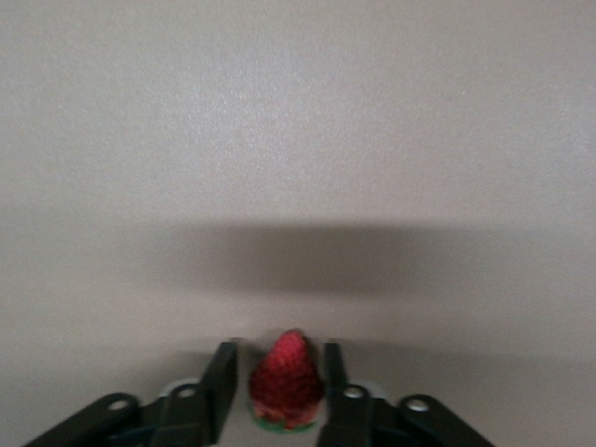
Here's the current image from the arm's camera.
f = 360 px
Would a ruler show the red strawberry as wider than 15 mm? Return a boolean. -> True
